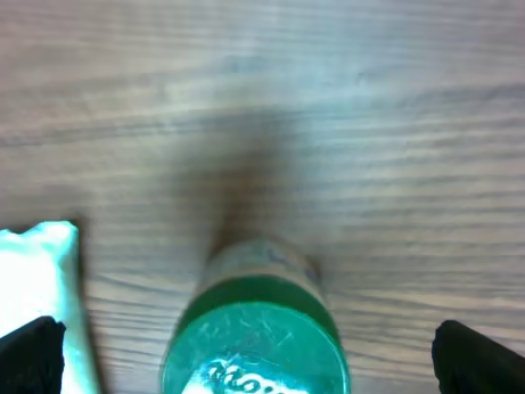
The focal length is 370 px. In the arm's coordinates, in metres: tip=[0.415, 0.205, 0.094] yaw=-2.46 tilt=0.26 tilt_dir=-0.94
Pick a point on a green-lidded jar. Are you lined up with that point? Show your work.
Green-lidded jar: pixel (254, 359)
Going straight down, the gripper lands at: (256, 323)
Gap right in the image ≈ -0.001 m
Gap up in the image ≈ -0.009 m
Image right, in the arm's axes = (cos(yaw), sin(yaw)) = (cos(-2.46), sin(-2.46)) = (-0.777, -0.630)
Image up, in the arm's axes = (-sin(yaw), cos(yaw)) = (0.630, -0.777)
Move = gap right * image right + gap up * image up = -0.001 * (-0.777, -0.630) + (-0.009) * (0.630, -0.777) = (-0.005, 0.008) m
Goal = tip + move = (0.415, 0.205) + (-0.005, 0.008) = (0.410, 0.213) m
Distance to move = sqrt((-0.005)^2 + 0.008^2) = 0.009 m
Lined up (within 0.02 m)? 0.009 < 0.02, so yes
